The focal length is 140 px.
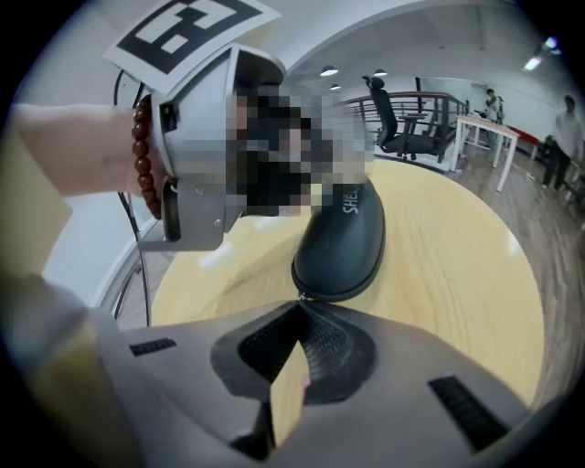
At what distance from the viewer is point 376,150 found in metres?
1.970

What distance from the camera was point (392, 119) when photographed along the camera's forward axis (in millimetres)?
1062

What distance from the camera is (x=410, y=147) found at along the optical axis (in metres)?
0.984

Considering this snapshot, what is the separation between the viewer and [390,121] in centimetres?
105.4

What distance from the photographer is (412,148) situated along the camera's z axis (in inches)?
38.66

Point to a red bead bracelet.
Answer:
(139, 161)

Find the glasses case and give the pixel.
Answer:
(344,242)
